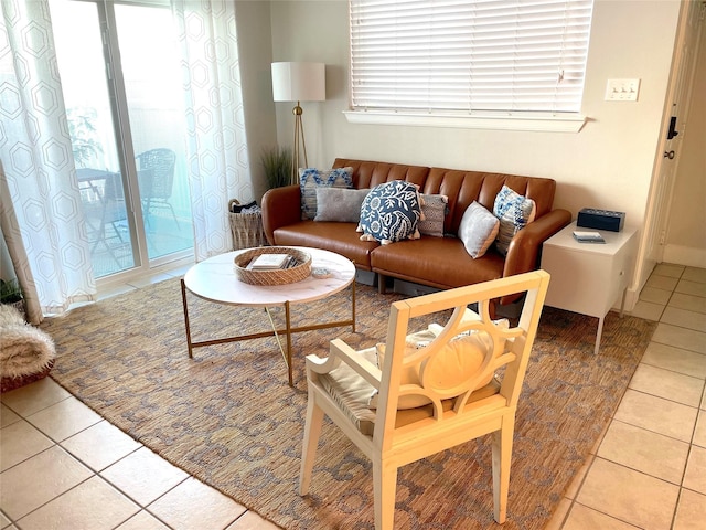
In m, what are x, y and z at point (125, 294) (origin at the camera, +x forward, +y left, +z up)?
(3.53, 1.57, -0.20)

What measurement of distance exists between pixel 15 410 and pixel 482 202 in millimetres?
2766

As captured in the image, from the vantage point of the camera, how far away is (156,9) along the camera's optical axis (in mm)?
3660

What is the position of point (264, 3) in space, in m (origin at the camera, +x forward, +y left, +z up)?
(4.21, 0.73, 2.14)

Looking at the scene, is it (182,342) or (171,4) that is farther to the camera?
(171,4)

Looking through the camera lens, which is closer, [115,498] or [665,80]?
[115,498]

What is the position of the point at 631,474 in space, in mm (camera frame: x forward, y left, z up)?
(1892, -1028, -771)

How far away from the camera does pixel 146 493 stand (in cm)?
181

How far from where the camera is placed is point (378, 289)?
3.51 m

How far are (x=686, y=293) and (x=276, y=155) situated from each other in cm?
334

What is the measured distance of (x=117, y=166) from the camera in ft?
11.9

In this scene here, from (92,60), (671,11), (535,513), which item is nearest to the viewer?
(535,513)

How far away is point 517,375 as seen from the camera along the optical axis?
147cm

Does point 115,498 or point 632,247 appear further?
point 632,247

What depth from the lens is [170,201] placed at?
13.3ft

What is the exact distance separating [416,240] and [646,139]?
56.4 inches

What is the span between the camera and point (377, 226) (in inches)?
129

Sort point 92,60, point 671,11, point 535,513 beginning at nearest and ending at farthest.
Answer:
1. point 535,513
2. point 671,11
3. point 92,60

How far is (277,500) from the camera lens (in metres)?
1.76

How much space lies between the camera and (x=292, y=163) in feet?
14.5

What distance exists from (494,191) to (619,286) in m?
0.93

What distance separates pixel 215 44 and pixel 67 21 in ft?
3.28

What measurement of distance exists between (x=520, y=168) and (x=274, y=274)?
188 centimetres
